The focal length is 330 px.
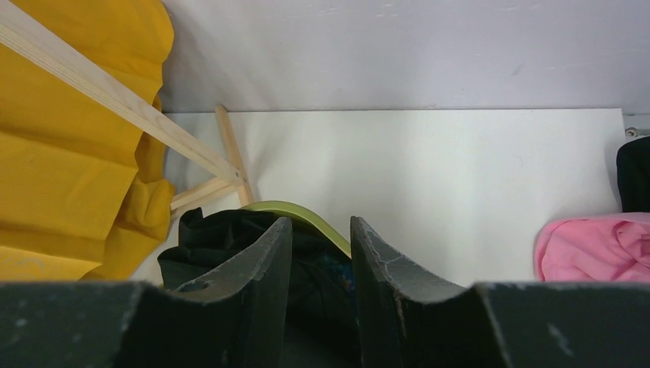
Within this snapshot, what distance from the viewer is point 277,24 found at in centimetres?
34.8

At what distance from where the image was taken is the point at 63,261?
0.31 meters

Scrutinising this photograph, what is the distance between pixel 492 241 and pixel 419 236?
84mm

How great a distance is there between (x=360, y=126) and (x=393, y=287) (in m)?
0.43

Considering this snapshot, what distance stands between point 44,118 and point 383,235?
14.57 inches

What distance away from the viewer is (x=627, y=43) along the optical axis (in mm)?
314

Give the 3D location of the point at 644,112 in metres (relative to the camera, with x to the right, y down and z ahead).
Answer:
(0.397, -0.090, 0.408)

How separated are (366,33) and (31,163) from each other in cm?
33.0

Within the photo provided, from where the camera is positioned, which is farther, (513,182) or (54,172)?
(513,182)

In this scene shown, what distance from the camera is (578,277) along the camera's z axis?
35.8cm

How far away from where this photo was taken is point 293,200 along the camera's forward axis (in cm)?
46.8

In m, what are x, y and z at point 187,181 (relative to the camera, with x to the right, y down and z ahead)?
(-0.211, -0.006, 0.514)

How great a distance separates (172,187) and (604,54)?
0.53m

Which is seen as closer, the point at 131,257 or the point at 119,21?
the point at 119,21

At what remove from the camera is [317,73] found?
42.0 cm

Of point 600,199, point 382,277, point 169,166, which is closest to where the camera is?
point 382,277

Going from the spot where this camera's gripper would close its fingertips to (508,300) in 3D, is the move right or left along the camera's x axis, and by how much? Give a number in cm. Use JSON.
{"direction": "right", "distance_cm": 2.0}

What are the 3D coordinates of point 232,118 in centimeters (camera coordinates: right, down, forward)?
(-14.7, -10.8, 53.5)

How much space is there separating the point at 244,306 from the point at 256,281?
15 mm

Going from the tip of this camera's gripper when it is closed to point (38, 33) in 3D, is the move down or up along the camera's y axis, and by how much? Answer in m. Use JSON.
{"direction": "up", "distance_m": 0.113}

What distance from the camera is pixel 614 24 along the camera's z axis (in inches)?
11.67

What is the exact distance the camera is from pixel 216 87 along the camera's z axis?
480 mm

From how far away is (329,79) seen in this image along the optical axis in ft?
1.41

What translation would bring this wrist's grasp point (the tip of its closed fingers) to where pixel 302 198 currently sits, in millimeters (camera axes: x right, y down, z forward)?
(-28, 2, 316)

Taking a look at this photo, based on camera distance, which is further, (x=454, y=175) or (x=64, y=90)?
(x=454, y=175)

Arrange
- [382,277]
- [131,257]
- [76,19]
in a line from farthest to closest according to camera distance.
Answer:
[131,257], [76,19], [382,277]

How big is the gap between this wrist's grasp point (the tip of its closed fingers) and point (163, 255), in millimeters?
165
